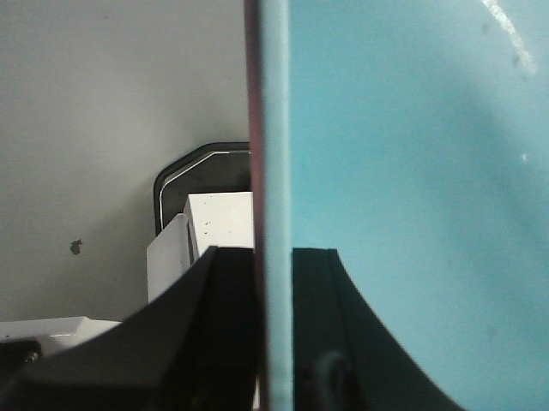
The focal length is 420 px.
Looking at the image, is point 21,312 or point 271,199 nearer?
point 271,199

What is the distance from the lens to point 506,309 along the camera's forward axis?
0.659ft

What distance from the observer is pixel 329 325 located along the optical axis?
0.08 m

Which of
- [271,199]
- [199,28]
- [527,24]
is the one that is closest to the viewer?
[271,199]

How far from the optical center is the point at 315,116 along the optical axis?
0.555 feet

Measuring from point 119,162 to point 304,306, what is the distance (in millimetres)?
967

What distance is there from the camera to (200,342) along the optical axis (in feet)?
0.27

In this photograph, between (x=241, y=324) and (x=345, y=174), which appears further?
(x=345, y=174)

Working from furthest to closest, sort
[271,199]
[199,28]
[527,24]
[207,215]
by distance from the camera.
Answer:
[199,28] > [207,215] > [527,24] > [271,199]

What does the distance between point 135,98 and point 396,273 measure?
0.86 metres

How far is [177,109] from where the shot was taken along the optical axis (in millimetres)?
1029

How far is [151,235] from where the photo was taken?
1.16 m

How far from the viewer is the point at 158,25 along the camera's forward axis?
1.02 metres

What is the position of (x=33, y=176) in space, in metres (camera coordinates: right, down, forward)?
(-0.515, -0.022, 0.950)

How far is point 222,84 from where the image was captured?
1.21m

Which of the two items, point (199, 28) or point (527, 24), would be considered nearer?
point (527, 24)

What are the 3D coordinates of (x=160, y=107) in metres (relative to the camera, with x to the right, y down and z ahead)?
(-0.241, -0.186, 0.990)

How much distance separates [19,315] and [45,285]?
1.040 feet

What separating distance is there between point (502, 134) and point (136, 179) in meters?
0.95

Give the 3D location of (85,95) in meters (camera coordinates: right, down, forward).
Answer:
(-0.390, -0.200, 0.930)

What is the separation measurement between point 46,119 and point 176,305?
0.97 metres

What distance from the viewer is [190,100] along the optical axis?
105.7 cm

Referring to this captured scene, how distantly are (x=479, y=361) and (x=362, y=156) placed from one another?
114 mm
